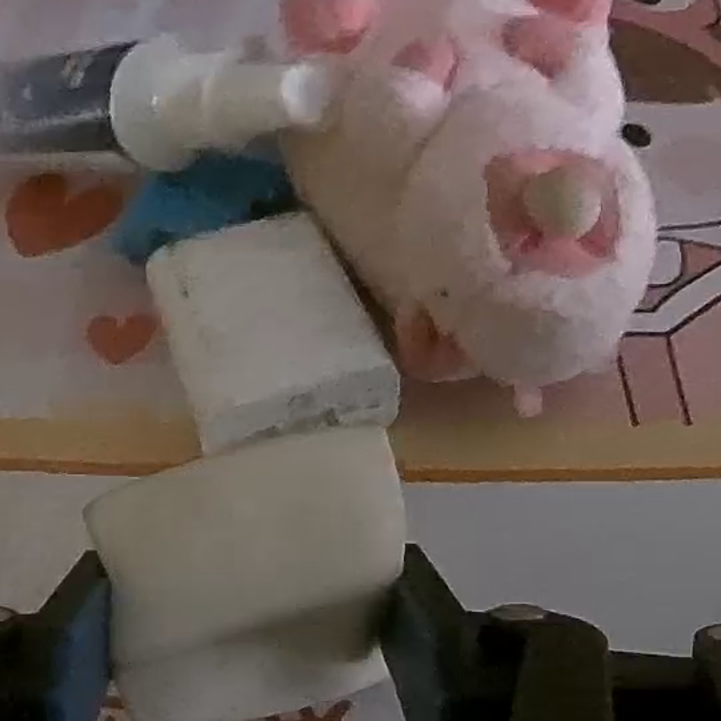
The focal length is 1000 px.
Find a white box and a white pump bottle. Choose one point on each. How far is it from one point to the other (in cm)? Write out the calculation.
White box: pixel (271, 331), depth ≈ 21.3 cm
White pump bottle: pixel (191, 97), depth ≈ 21.9 cm
Gap in the image plane ≈ 5.5 cm
Depth gap = 21.9 − 21.3 = 0.6 cm
Distance = √(gap in the image plane² + depth gap²) = √(5.5² + 0.6²) = 5.5 cm
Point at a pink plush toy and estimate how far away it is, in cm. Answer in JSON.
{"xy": [477, 184], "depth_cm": 18.9}
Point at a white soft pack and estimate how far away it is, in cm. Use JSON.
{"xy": [251, 571], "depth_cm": 13.3}
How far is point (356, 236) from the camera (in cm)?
21.5
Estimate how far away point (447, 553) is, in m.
0.20
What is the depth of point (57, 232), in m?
0.27
